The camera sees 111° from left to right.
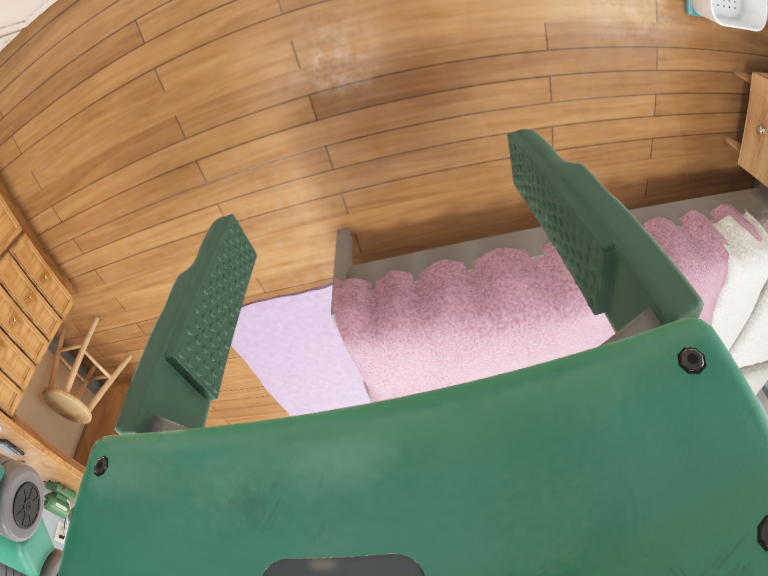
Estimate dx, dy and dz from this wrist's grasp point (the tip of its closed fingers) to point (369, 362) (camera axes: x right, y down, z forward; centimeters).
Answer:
(-3.5, 23.7, 92.4)

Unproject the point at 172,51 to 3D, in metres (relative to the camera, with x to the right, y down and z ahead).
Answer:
(-0.648, -0.724, 0.944)

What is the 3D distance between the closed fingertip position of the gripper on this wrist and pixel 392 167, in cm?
119.3

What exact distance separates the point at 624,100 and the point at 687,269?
2.078 feet

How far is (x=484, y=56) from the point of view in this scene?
3.385ft

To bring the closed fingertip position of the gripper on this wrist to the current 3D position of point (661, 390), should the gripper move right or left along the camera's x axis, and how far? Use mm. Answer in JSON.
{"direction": "right", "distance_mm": 38}

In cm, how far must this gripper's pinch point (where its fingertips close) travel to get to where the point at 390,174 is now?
120.3

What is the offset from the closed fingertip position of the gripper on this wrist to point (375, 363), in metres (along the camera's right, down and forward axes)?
(-0.019, 0.240, 0.925)

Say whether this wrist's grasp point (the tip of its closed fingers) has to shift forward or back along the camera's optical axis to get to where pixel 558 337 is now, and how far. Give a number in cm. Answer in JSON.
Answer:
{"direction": "forward", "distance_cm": 84.7}

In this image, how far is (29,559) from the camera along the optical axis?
263 mm

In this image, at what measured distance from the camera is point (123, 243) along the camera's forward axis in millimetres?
1392

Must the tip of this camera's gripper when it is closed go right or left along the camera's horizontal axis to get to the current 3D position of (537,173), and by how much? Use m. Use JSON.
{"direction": "right", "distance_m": 0.050}

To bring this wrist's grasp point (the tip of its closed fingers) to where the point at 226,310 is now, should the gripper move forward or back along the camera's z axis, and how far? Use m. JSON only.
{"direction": "back", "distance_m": 0.018}

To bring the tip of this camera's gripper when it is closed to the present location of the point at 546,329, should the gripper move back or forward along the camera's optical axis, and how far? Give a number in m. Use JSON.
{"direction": "forward", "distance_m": 0.827}

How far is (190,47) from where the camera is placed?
3.104ft

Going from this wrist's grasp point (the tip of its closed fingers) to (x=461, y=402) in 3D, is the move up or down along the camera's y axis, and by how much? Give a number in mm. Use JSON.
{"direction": "down", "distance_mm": 48}

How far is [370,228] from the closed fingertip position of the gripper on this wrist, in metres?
1.306

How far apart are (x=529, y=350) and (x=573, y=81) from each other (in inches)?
34.51

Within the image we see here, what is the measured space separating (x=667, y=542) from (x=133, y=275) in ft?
6.110

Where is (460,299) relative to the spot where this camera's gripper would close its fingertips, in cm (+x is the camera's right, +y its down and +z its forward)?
(20.5, 6.4, 88.6)
